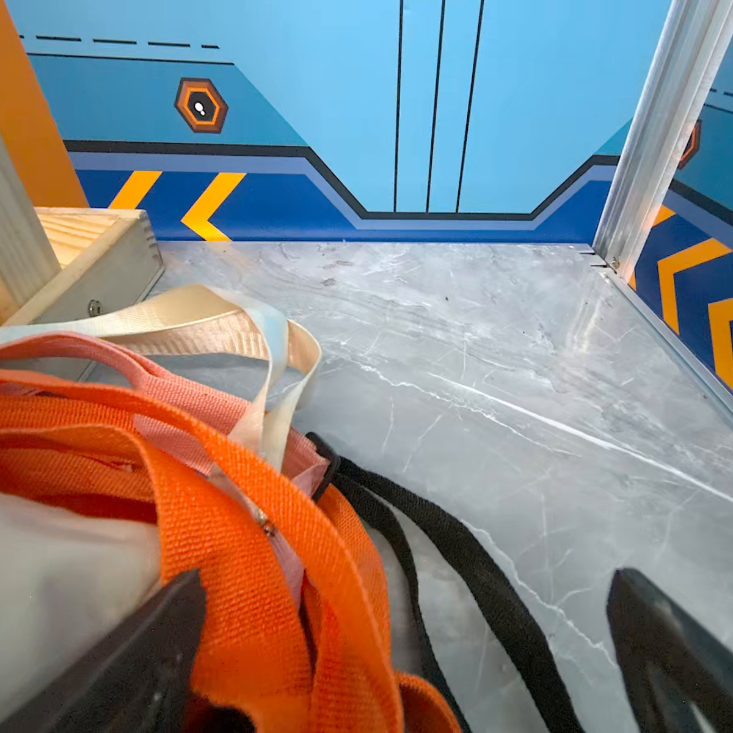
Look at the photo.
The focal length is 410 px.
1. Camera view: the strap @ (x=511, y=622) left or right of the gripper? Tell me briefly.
Hmm, right.
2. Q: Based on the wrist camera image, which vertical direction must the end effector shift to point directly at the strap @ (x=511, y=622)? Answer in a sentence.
Camera frame says down.
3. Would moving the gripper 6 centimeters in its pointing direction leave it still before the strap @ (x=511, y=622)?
no
